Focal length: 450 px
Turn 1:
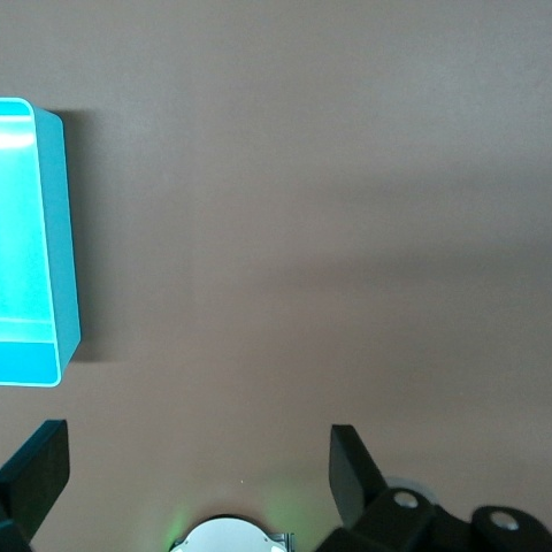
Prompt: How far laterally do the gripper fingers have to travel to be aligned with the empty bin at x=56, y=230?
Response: 19.2 cm to the left, more or less.

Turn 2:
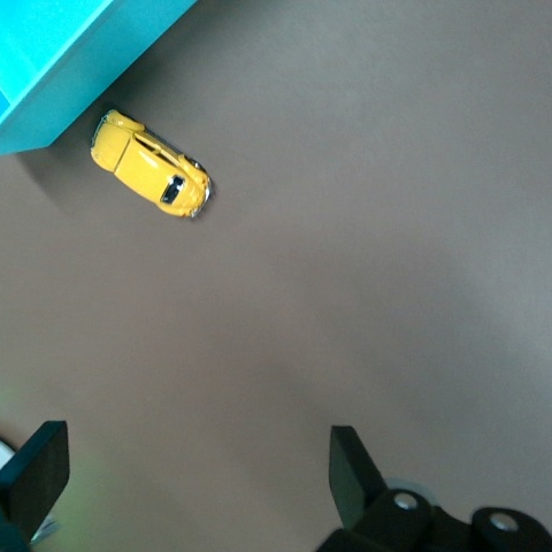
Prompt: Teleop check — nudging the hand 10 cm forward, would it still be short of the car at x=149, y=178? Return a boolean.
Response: true

